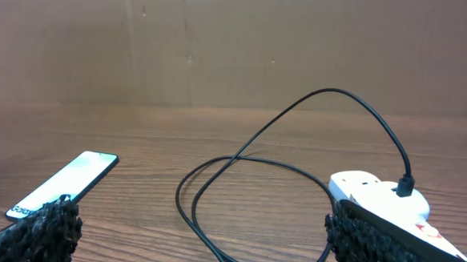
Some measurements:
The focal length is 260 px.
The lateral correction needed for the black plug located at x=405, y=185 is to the right.
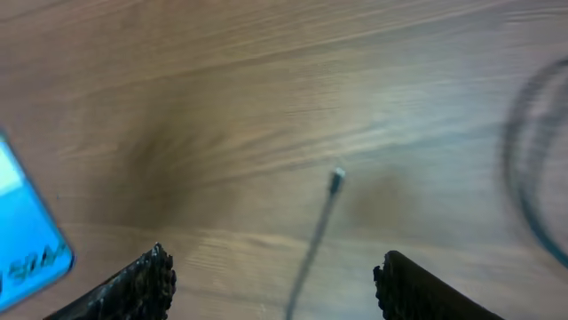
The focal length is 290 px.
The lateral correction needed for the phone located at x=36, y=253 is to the left.
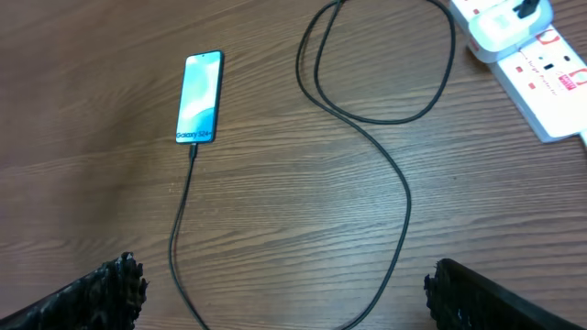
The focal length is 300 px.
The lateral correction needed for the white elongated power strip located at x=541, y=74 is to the right.
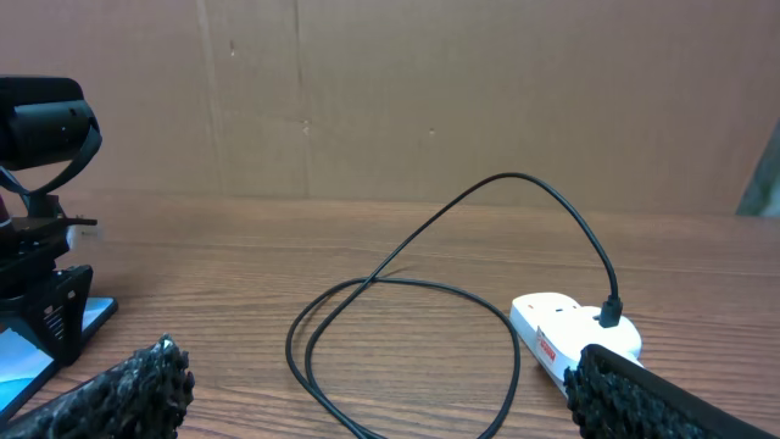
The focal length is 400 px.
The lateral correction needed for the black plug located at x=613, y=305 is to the right.
